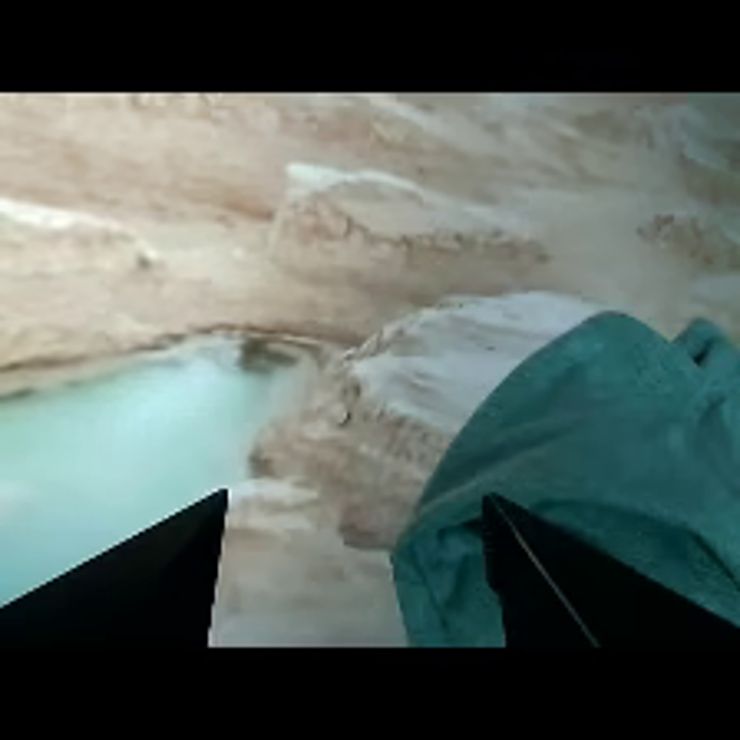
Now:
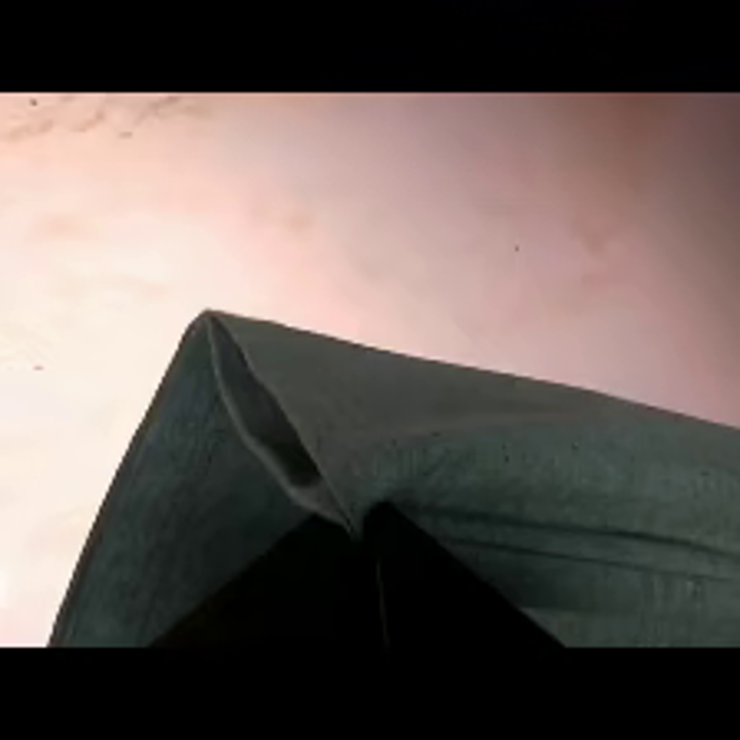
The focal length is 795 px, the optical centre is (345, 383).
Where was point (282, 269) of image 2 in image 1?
out of view
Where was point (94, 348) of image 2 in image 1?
out of view
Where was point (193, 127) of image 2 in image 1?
out of view
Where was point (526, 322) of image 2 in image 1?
out of view
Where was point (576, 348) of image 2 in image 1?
out of view
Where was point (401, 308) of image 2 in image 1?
out of view
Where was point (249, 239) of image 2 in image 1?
out of view
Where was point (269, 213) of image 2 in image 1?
out of view
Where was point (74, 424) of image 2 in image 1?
out of view
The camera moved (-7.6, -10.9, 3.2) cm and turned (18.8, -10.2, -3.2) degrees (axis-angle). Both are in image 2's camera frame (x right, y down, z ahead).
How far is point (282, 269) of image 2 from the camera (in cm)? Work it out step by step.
Match in image 1: out of view, so can't triangulate
Estimated depth ≈ 30.6 cm
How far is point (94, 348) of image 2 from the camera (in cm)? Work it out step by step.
Match in image 1: out of view, so can't triangulate
Estimated depth ≈ 28.3 cm
